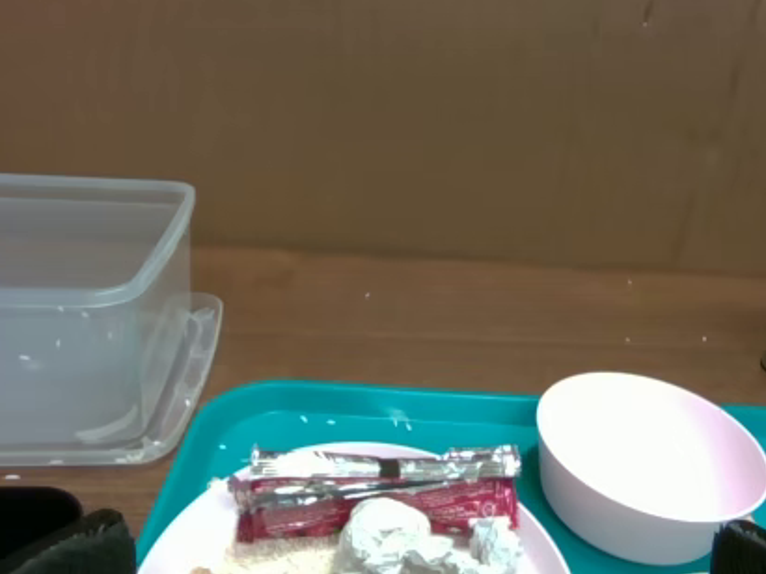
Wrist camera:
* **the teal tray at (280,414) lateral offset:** 3.5 in left
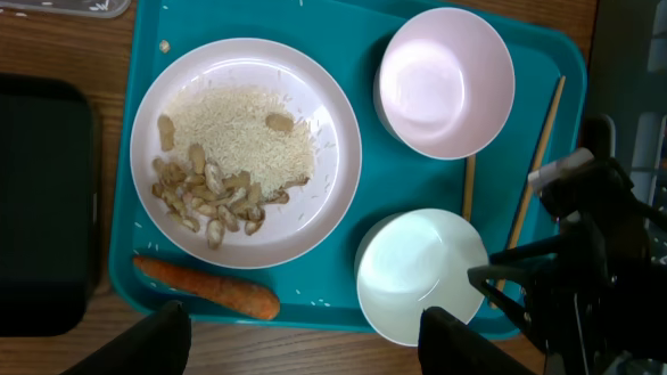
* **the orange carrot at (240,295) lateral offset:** 2.1 in left
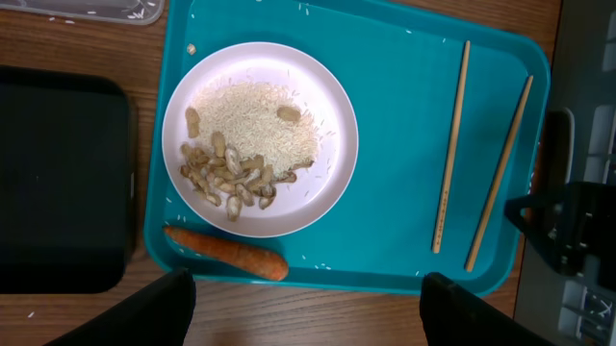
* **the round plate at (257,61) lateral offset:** 1.9 in left
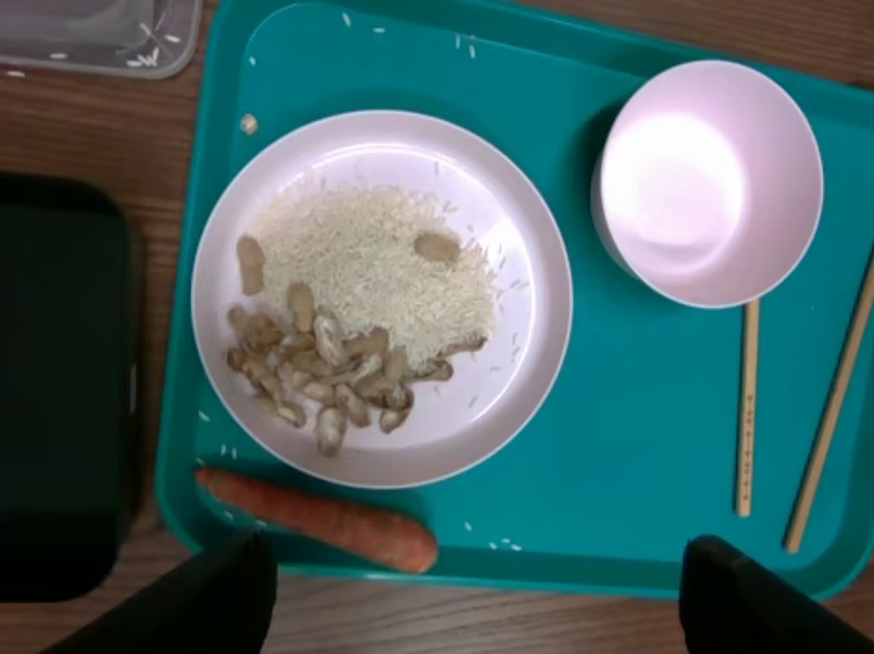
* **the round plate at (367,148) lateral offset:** 2.2 in left
